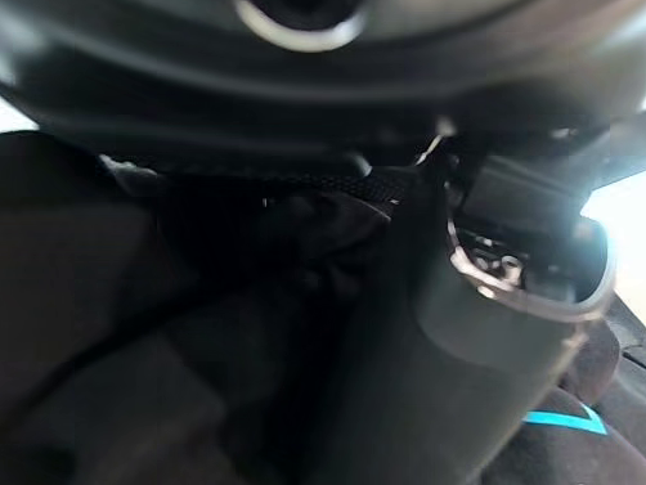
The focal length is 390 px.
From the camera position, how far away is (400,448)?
0.234 ft

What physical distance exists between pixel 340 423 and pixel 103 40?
0.072 metres

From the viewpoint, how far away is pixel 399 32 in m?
0.046

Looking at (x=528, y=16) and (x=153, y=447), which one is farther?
(x=153, y=447)

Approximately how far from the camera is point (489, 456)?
72 mm

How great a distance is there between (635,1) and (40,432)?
12.9cm

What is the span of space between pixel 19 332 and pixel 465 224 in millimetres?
102

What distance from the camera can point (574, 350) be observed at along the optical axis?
0.060 m

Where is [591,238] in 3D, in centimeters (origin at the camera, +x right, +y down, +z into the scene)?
(4.5, -0.1, 6.3)

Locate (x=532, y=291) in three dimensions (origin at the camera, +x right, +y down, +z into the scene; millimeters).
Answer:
(33, 8, 60)

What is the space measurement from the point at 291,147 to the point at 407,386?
0.146ft

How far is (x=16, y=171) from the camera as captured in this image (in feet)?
0.355

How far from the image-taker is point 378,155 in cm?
6.4

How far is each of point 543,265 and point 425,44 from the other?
40 mm

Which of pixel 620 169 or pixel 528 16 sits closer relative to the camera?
pixel 528 16

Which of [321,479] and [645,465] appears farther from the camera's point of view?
[645,465]

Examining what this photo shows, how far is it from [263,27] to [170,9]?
10 mm

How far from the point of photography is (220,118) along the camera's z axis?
0.059 meters

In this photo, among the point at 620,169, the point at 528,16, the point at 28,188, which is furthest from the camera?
the point at 28,188

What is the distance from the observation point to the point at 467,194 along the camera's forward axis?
0.197 ft

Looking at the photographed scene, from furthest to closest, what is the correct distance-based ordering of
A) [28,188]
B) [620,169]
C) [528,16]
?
1. [28,188]
2. [620,169]
3. [528,16]

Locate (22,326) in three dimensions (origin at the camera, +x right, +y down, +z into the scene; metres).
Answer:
(-0.071, 0.020, 0.095)

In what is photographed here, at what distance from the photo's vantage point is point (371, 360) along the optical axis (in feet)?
0.227
